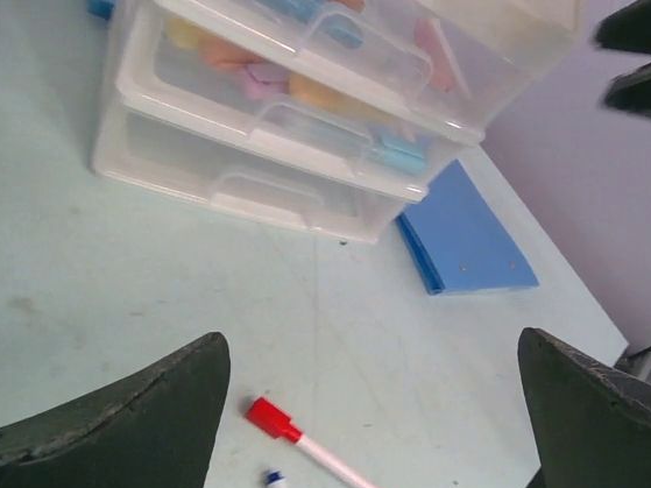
does the red-capped marker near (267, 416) fall within 100 mm of gripper tips

No

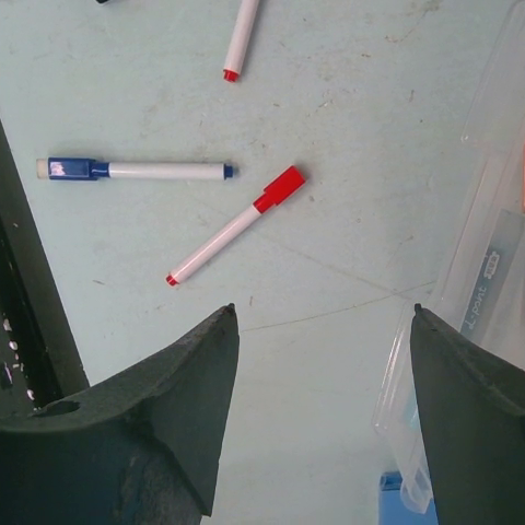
does the blue-capped marker near (59, 168) fall within 270 mm of gripper tips

Yes

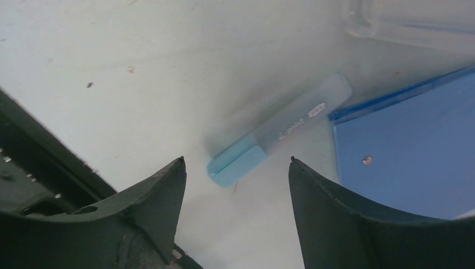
does the blue plastic folder fall within 80 mm of gripper tips

No

